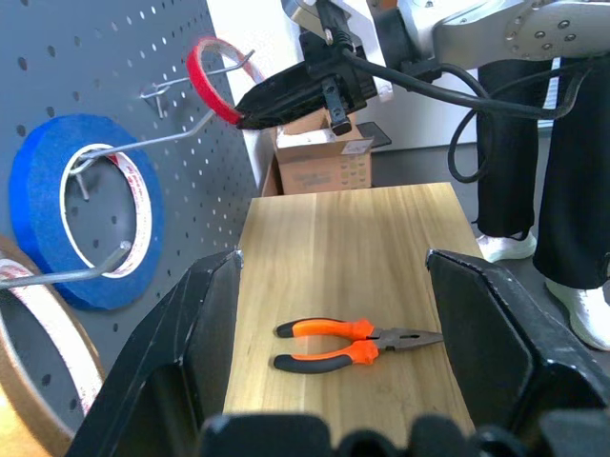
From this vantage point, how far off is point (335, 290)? Looks like 39.7 cm.
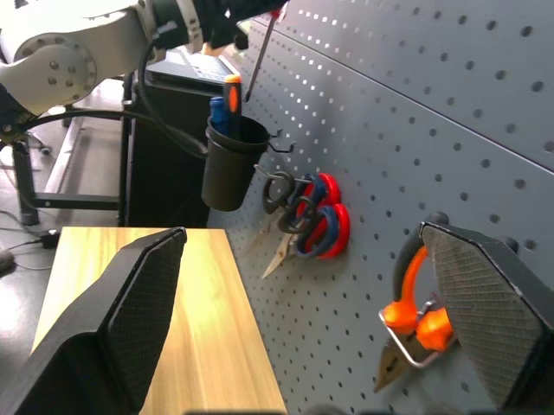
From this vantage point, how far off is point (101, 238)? Looks like 59.0 cm.
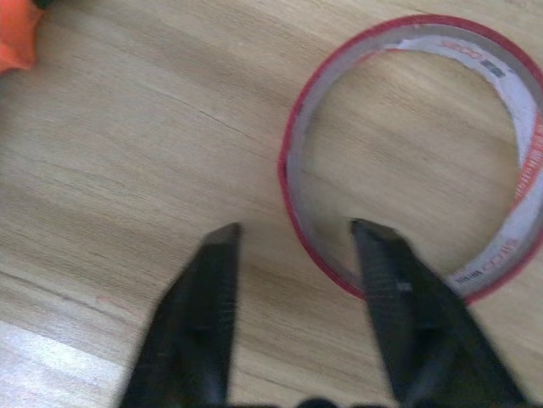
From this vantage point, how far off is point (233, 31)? Looks like 11.0 cm.
